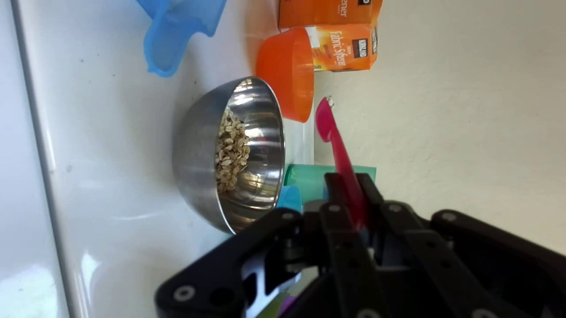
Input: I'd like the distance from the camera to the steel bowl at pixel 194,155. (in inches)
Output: 8.0 in
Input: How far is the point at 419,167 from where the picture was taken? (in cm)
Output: 73.3 cm
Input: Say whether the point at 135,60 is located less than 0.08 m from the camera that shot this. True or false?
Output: false
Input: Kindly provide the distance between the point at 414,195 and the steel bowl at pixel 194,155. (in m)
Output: 0.657 m
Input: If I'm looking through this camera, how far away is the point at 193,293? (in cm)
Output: 8.4 cm
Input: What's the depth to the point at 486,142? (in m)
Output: 0.684 m
